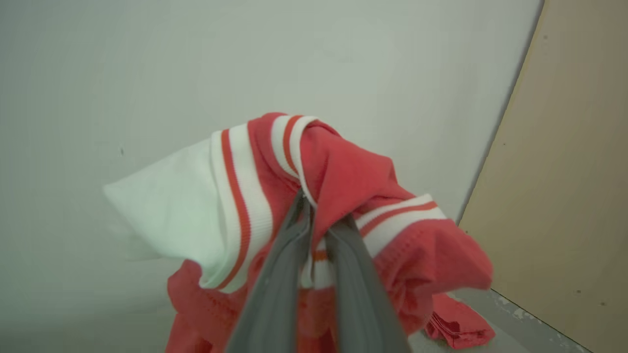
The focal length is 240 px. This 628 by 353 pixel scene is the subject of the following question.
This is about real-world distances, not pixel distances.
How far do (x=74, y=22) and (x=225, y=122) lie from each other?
10.29 inches

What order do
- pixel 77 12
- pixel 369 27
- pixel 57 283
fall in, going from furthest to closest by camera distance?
pixel 369 27, pixel 57 283, pixel 77 12

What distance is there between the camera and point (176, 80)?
16.58 inches

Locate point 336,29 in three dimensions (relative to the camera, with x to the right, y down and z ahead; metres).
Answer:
(0.045, -0.334, 0.496)

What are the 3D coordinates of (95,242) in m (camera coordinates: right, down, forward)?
(-0.402, 0.101, 0.421)

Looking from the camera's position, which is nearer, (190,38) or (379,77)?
(190,38)

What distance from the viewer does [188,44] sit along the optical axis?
414 mm

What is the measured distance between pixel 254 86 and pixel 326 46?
0.177 metres

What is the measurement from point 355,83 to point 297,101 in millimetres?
147

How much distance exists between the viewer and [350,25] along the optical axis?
1.651ft

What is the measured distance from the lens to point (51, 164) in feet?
1.176

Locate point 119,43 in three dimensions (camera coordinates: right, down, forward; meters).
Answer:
(-0.311, -0.230, 0.363)

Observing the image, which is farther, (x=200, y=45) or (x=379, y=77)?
(x=379, y=77)

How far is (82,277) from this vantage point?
423mm

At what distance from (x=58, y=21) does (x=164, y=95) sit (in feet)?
0.536

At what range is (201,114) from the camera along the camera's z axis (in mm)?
461

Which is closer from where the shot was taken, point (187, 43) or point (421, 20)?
point (187, 43)

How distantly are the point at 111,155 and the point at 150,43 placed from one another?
0.662 ft

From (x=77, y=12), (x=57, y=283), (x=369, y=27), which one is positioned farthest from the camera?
(x=369, y=27)

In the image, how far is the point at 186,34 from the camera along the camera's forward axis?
407 mm

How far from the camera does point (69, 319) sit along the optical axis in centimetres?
42.8

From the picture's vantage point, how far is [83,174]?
38.5 cm

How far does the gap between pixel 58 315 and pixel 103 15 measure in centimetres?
53.1
